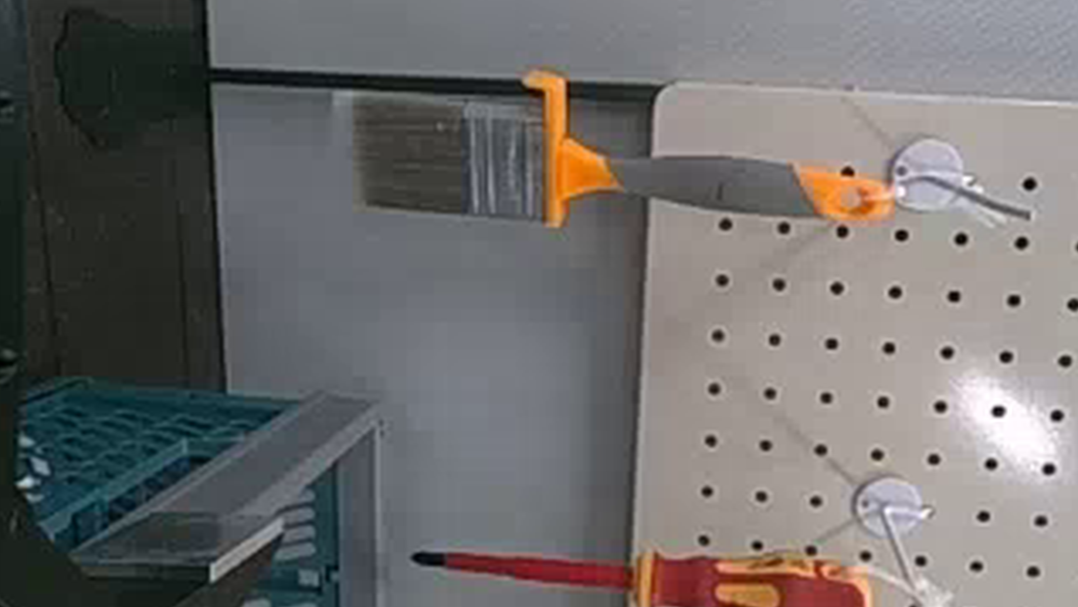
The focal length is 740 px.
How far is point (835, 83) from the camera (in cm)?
38.2
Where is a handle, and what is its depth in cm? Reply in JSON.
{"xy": [794, 595], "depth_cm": 30.6}
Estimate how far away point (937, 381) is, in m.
0.374
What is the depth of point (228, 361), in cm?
44.7
